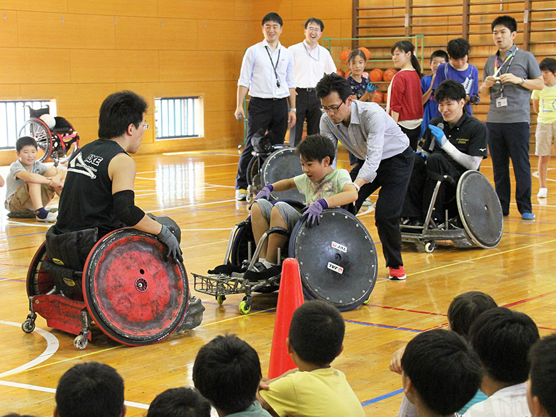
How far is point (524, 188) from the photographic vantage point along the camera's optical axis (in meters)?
7.59

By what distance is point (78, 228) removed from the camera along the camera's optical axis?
412 centimetres

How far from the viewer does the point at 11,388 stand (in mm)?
3456

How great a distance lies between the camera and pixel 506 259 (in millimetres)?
6027

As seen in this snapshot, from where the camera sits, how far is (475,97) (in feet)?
26.0

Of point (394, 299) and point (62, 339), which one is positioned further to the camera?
point (394, 299)

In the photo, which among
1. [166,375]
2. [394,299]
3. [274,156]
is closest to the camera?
[166,375]

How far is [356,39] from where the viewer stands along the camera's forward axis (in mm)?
14986

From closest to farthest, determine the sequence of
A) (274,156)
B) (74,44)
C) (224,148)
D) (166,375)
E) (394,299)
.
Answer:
1. (166,375)
2. (394,299)
3. (274,156)
4. (74,44)
5. (224,148)

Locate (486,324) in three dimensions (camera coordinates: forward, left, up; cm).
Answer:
(225, -58, -32)

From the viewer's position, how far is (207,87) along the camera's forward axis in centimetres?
1572

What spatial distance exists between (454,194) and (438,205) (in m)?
0.16

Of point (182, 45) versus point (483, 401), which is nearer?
point (483, 401)

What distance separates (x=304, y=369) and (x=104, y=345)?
70.8 inches

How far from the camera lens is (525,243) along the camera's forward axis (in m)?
6.57

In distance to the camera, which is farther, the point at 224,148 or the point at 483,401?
the point at 224,148

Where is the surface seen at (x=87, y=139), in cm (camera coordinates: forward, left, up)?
(1382, 328, 119)

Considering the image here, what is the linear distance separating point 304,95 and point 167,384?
6.46m

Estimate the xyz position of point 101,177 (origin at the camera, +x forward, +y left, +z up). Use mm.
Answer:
(4084, 895, 156)

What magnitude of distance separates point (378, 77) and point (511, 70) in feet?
23.9

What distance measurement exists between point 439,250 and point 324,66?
3.82 metres

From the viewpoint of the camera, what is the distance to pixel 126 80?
14353 mm

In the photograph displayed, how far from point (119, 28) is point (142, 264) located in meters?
10.9
